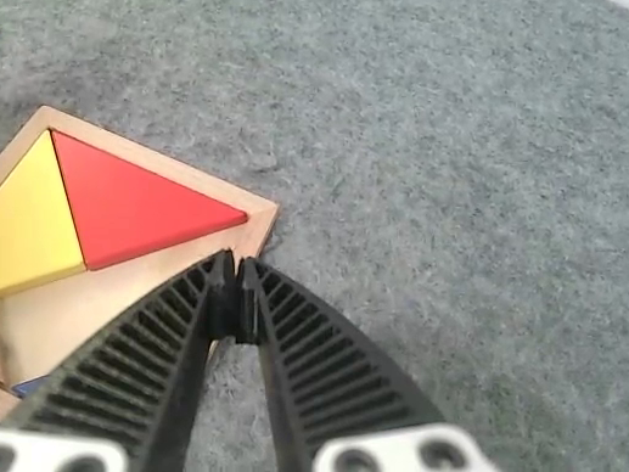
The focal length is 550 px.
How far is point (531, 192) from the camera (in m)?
0.273
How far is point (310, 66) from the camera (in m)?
0.297
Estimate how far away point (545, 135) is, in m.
0.292
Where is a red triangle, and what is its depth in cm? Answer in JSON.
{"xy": [132, 213], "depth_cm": 23.3}
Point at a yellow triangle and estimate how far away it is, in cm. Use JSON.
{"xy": [17, 246], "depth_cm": 22.1}
